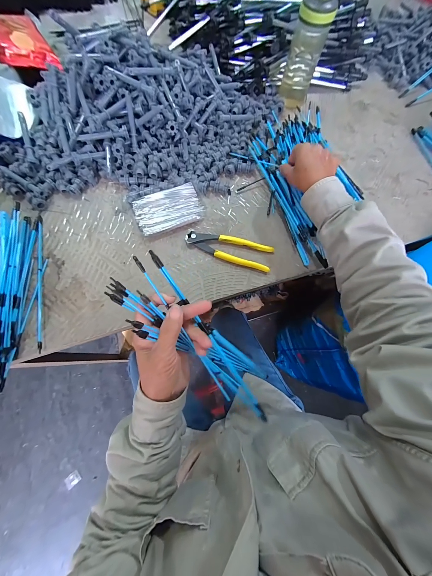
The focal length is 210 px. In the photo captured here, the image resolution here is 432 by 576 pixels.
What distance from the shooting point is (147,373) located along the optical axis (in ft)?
0.768

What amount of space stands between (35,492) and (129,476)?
1.114 m

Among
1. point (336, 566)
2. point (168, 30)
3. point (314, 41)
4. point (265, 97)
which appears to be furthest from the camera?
point (168, 30)

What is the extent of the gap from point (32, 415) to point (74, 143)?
1.149 meters

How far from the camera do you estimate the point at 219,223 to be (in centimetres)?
43.0

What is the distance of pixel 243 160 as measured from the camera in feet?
1.521

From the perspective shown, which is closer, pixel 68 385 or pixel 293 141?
pixel 293 141

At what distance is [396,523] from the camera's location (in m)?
0.136

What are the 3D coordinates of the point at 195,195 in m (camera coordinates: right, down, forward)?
(-0.039, -0.184, 0.429)

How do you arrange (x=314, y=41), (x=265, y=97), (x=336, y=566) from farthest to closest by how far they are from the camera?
(x=265, y=97)
(x=314, y=41)
(x=336, y=566)

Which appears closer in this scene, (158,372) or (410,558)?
(410,558)

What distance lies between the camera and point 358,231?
28.6cm

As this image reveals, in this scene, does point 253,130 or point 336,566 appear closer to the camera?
point 336,566

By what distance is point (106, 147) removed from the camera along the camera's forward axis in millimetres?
421

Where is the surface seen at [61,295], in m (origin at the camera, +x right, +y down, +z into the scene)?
(-0.267, 0.014, 0.374)

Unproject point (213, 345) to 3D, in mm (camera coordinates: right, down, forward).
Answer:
(-2, 76, 280)

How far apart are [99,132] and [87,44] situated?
0.150 m

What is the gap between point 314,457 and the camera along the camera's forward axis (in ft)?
0.675

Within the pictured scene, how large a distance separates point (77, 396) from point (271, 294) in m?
1.021

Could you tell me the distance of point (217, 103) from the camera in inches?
18.03

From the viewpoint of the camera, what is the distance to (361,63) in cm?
56.8

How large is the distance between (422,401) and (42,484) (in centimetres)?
134.7

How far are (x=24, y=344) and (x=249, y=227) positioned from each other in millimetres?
439
